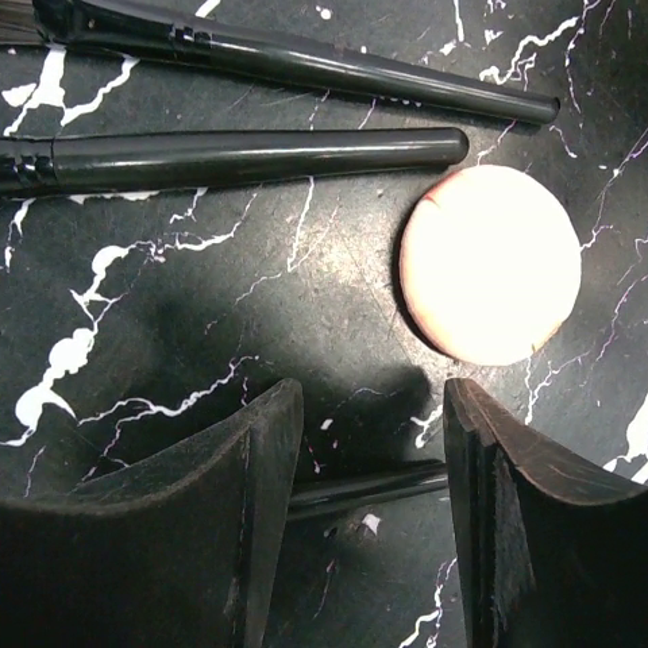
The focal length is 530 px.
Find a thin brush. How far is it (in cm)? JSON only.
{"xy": [10, 168], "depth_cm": 12.2}
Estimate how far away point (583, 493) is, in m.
0.066
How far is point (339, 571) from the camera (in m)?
0.160
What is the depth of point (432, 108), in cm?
16.1
